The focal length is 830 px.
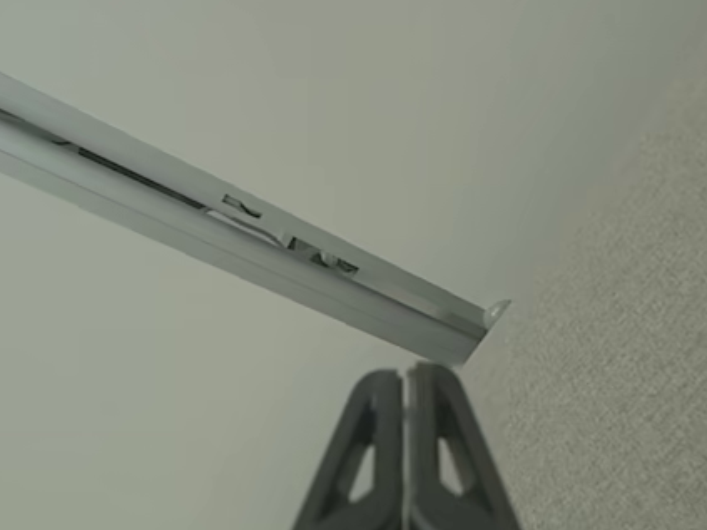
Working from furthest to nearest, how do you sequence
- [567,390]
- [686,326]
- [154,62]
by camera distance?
[154,62] → [567,390] → [686,326]

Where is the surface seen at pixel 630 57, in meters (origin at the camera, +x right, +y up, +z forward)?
(0.218, 0.164, 0.653)

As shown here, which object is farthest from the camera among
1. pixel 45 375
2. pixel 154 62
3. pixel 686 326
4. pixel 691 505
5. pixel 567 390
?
pixel 45 375

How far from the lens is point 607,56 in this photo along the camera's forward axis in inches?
25.72

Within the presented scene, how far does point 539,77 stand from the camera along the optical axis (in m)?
0.662

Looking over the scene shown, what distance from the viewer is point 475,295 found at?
30.06 inches

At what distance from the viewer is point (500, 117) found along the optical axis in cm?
67.8

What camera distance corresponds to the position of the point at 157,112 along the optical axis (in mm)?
679

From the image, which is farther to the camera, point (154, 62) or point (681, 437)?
point (154, 62)

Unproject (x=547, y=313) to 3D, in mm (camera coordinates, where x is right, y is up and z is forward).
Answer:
(92, -23, 390)

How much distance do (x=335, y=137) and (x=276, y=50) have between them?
83 millimetres

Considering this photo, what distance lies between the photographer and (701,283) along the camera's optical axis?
11.07 inches

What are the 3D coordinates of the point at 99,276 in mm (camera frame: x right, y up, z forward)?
(-226, -11, 744)

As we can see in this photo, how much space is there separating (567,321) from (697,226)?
0.261 ft

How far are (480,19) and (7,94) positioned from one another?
37.3cm

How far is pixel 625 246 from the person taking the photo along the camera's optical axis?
0.350 metres

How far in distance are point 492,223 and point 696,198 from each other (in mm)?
413

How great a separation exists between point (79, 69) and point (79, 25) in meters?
0.033

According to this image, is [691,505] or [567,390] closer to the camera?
[691,505]

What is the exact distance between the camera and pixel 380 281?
29.74 inches

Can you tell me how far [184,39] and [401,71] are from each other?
16.8 centimetres

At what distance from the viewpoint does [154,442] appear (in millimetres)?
834
